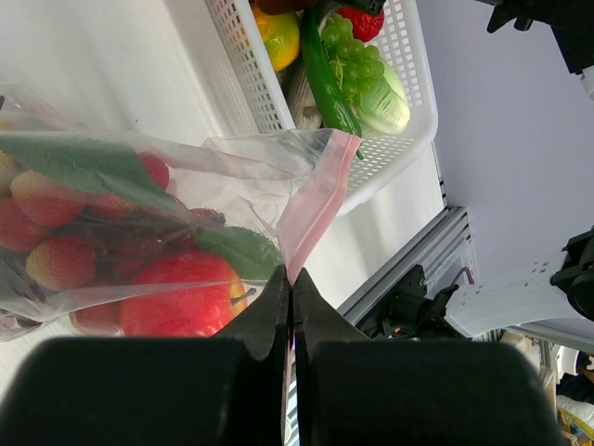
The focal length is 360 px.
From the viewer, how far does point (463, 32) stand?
0.642m

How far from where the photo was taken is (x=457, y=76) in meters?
0.688

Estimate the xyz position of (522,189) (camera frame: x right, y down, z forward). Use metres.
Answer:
(0.441, -0.074, 0.707)

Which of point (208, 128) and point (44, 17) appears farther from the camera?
point (208, 128)

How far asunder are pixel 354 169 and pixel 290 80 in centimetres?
13.2

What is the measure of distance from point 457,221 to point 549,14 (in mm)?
616

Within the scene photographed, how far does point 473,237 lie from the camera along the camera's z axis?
841mm

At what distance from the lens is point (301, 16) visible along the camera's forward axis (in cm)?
37.1

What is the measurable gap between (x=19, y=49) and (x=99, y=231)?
0.619ft

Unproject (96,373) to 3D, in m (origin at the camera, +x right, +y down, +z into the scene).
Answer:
(-0.017, 0.013, 0.031)

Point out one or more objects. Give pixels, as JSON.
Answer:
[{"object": "pinkish-red zipper", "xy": [317, 199]}, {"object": "green leaf", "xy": [243, 249]}, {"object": "red apple", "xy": [172, 301]}]

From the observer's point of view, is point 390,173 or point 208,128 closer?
point 208,128

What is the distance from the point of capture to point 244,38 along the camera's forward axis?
34.3 cm

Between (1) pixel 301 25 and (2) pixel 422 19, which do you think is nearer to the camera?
(1) pixel 301 25

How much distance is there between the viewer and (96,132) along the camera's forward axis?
0.329 m

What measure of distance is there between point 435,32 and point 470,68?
0.310 feet

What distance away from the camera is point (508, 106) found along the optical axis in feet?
2.139

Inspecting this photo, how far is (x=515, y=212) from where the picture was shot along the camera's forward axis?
0.739 meters
